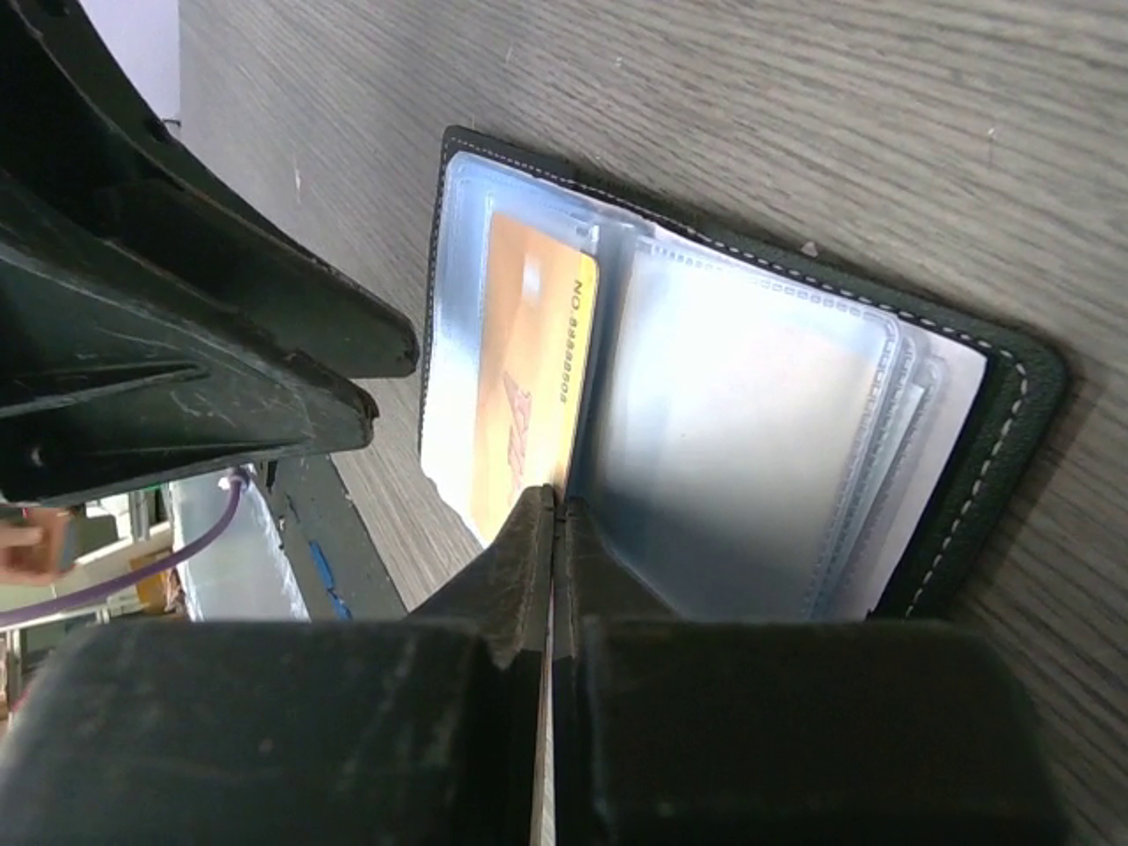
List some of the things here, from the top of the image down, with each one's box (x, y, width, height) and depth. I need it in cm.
1. black leather card holder: [423, 127, 645, 490], 8.2 cm
2. orange card: [471, 215, 126, 328], 14.7 cm

